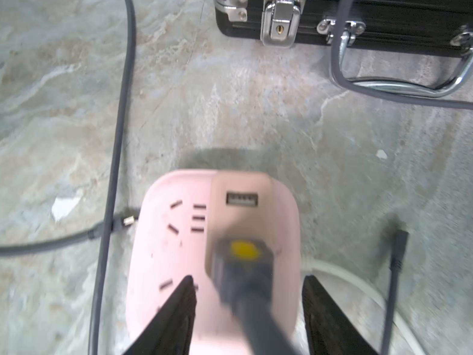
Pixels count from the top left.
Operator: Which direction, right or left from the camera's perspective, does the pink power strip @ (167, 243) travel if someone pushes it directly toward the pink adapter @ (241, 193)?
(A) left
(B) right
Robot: B
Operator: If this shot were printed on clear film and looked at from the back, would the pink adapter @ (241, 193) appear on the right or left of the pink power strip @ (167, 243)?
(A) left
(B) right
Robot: A
